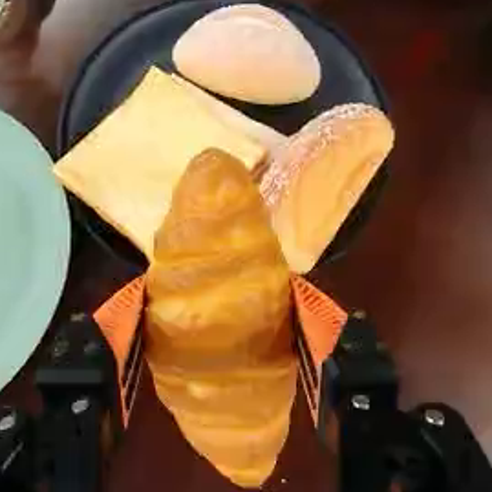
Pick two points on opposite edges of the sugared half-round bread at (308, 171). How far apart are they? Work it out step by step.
Real span ~ 6.2 cm
Edges: (276, 150), (355, 203)
Apparent span = sqrt((355 - 276)**2 + (203 - 150)**2) = 95 px
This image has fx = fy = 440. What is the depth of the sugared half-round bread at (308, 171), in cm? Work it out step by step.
Depth = focal length * real span / apparent span = 440 * 6.2 / 95 = 28.7 cm
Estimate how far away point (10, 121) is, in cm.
34.2
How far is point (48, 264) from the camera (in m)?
0.312
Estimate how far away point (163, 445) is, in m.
0.289
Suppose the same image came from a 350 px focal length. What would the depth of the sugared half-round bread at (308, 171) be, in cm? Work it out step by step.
Depth = focal length * real span / apparent span = 350 * 6.2 / 95 = 22.8 cm
